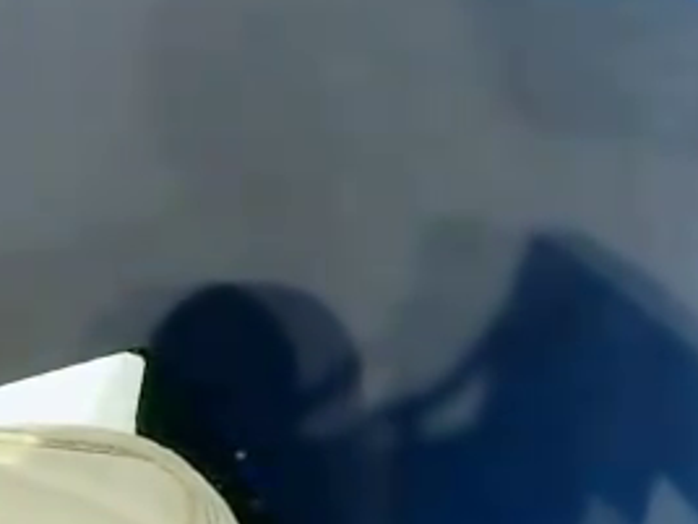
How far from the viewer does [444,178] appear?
0.654 feet

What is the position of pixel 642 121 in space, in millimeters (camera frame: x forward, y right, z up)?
(242, 147, 75)

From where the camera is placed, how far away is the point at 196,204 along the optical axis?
0.17m

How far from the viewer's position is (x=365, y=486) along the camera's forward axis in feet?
0.55

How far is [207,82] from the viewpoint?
0.596ft

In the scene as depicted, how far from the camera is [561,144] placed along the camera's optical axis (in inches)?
8.69

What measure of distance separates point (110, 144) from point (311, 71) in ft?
0.25

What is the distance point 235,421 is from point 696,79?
315mm

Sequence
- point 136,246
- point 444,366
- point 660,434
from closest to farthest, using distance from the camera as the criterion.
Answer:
point 136,246
point 444,366
point 660,434

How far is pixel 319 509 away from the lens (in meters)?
0.16

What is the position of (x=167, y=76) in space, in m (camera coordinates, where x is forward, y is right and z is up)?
(0.178, -0.061, 0.067)

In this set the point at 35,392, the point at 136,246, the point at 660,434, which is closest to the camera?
the point at 35,392

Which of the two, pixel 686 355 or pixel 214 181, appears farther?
pixel 686 355

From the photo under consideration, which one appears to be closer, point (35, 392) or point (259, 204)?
point (35, 392)

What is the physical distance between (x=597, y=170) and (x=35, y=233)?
22.2cm

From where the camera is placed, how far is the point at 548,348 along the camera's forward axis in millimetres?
198

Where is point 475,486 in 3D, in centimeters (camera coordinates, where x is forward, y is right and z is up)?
(17.9, 4.7, -7.7)

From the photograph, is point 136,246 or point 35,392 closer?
point 35,392

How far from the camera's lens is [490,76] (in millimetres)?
217

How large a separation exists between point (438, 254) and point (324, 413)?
6.8 cm

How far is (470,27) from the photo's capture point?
22.1 cm

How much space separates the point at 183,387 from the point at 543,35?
21.8 cm

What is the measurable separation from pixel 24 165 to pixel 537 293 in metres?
0.19
